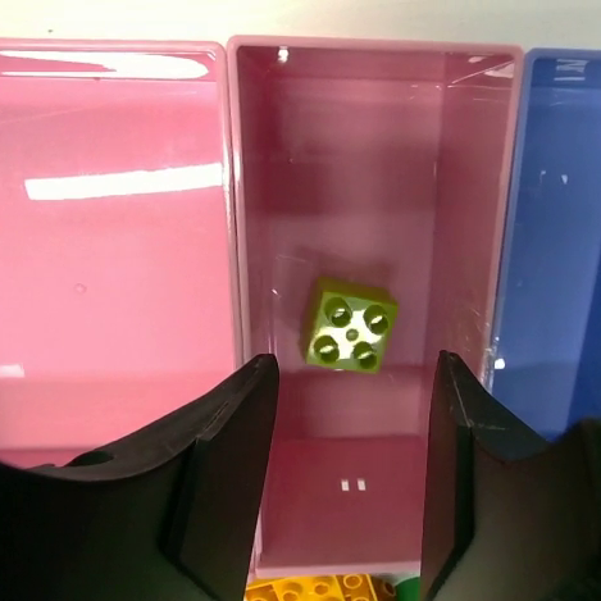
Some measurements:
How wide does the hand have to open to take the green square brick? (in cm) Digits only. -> 3.6
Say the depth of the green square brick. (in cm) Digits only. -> 19.7
